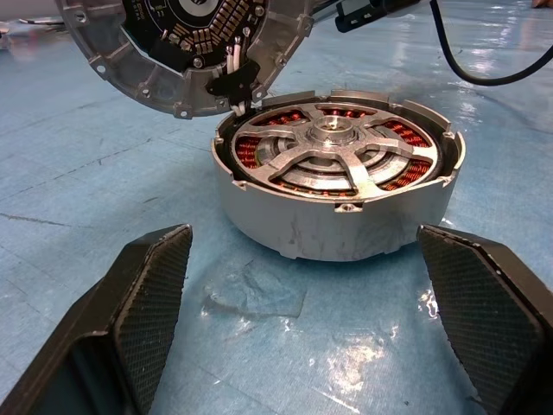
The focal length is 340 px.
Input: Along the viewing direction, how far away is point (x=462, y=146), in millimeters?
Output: 120 millimeters
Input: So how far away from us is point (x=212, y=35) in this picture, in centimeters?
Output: 12.7 centimeters
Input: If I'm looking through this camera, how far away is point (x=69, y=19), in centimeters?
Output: 9.9 centimeters
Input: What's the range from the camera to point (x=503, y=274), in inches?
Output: 2.7 inches
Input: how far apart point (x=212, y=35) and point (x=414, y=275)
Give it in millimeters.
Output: 114 millimeters
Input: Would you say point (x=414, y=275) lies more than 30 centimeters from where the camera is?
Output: no
